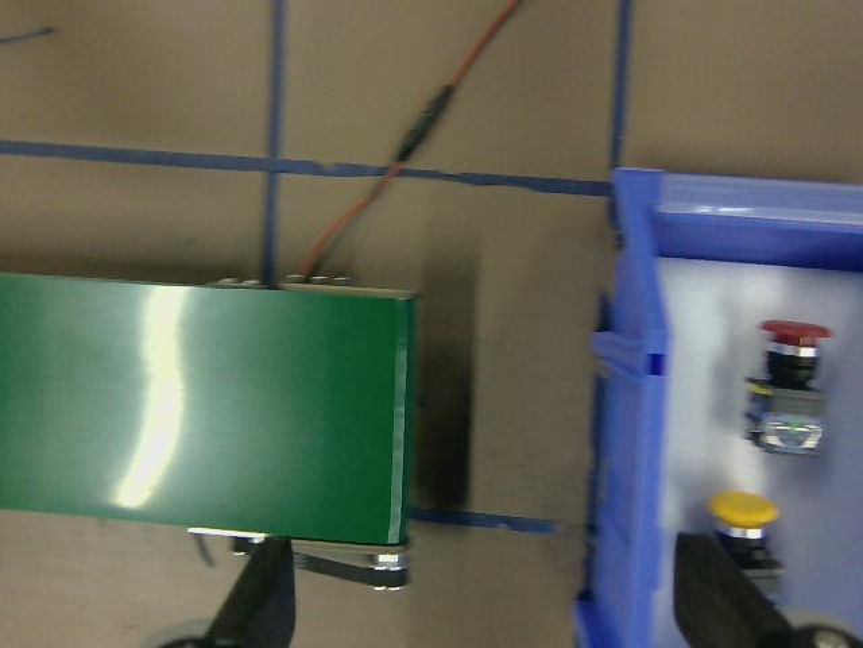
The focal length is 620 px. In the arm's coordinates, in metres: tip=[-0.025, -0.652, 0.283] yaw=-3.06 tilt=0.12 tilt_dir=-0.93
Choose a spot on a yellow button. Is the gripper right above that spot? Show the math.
Yellow button: pixel (743, 508)
Going straight down, the gripper lands at: (478, 409)
Error right in the picture ≈ 0.163 m
Error up in the picture ≈ -0.056 m
Picture right, in the arm's axes = (cos(yaw), sin(yaw)) = (cos(-3.06), sin(-3.06)) = (-0.997, -0.082)
Picture up, in the arm's axes = (-sin(yaw), cos(yaw)) = (0.082, -0.997)
Move = error right × picture right + error up × picture up = 0.163 × (-0.997, -0.082) + (-0.056) × (0.082, -0.997) = (-0.167, 0.042) m
Target = tip + move = (-0.025, -0.652) + (-0.167, 0.042) = (-0.192, -0.610) m
Distance to move = √((-0.167)² + 0.042²) = 0.172 m
Lined up (within 0.02 m)? 0.172 ≥ 0.02, so no
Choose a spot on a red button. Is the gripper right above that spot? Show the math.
Red button: pixel (792, 331)
Going straight down, the gripper lands at: (478, 409)
Error right in the picture ≈ 0.193 m
Error up in the picture ≈ 0.052 m
Picture right, in the arm's axes = (cos(yaw), sin(yaw)) = (cos(-3.06), sin(-3.06)) = (-0.997, -0.082)
Picture up, in the arm's axes = (-sin(yaw), cos(yaw)) = (0.082, -0.997)
Move = error right × picture right + error up × picture up = 0.193 × (-0.997, -0.082) + 0.052 × (0.082, -0.997) = (-0.188, -0.068) m
Target = tip + move = (-0.025, -0.652) + (-0.188, -0.068) = (-0.213, -0.720) m
Distance to move = √((-0.188)² + (-0.068)²) = 0.200 m
Lined up (within 0.02 m)? 0.200 ≥ 0.02, so no
